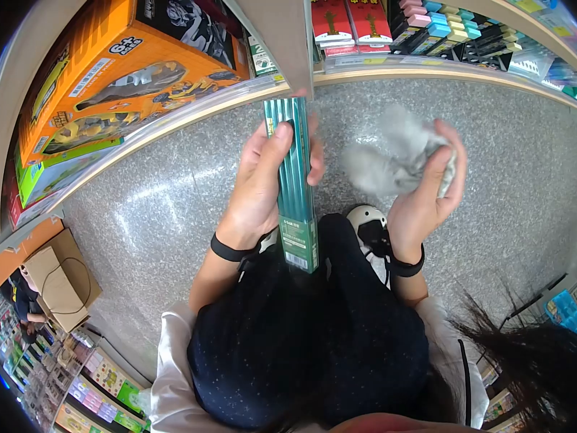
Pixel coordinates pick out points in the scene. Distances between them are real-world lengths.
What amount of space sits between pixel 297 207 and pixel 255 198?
39 mm

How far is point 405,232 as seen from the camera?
7.44 inches

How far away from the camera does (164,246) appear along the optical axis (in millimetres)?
611

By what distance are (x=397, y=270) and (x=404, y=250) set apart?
4.5 cm

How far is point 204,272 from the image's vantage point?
271 millimetres

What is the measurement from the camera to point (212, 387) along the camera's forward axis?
5.28 inches

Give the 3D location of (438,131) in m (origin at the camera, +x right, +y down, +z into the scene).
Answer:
(0.118, -0.068, 0.136)

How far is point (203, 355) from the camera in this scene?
0.158 meters

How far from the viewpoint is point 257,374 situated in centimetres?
14.6

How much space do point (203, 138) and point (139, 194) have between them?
10.99 inches

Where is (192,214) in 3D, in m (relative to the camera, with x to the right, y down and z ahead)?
(-0.259, -0.004, 0.555)

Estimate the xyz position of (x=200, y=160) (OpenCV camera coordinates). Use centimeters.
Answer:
(-21.2, -13.4, 49.0)

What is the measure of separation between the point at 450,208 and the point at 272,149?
0.166m

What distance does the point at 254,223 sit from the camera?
0.214 m

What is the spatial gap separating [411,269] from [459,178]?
126mm

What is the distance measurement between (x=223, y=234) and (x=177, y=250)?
47.0 cm

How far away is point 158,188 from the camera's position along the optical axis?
536 mm

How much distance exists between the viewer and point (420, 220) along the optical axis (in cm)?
17.5
